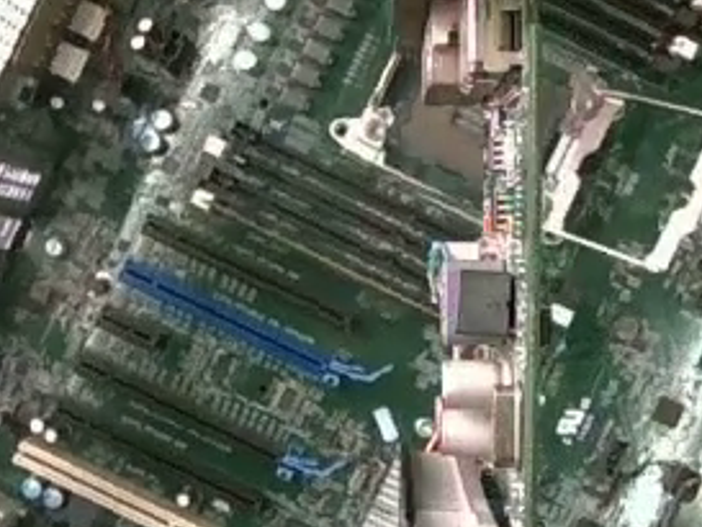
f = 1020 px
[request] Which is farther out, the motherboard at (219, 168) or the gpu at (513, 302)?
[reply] The motherboard is deeper.
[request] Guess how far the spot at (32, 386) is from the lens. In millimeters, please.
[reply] I'd say 413 millimeters.
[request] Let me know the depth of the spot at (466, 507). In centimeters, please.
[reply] 13.6 centimeters or so.
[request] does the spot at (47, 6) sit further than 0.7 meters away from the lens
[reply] nope
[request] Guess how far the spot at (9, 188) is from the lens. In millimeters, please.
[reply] Roughly 376 millimeters.
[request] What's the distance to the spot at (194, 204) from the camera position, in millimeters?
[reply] Somewhere near 390 millimeters.
